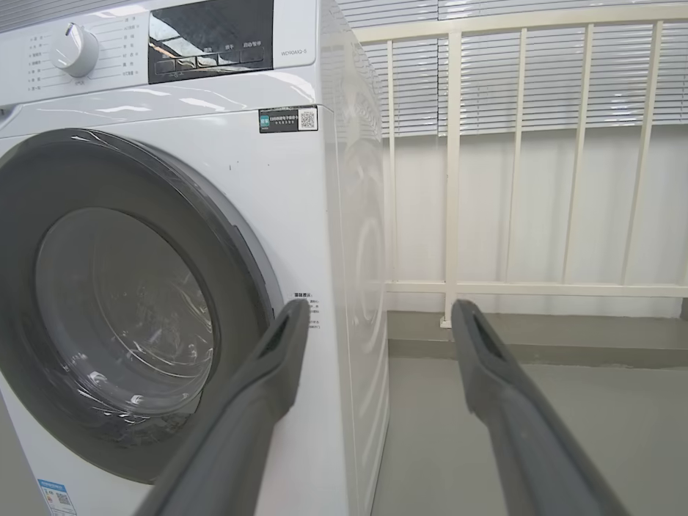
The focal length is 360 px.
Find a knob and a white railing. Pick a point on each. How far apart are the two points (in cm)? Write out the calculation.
Knob: pixel (74, 49), depth ≈ 39.3 cm
White railing: pixel (450, 172), depth ≈ 124.4 cm
Gap in the image plane ≈ 63.2 cm
Depth gap = 124.4 - 39.3 = 85.1 cm
Total distance = sqrt(gap in the image plane^2 + depth gap^2) = sqrt(63.2^2 + 85.1^2) = 106.0 cm
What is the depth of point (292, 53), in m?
0.36
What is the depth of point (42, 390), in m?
0.53
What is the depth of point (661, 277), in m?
1.27
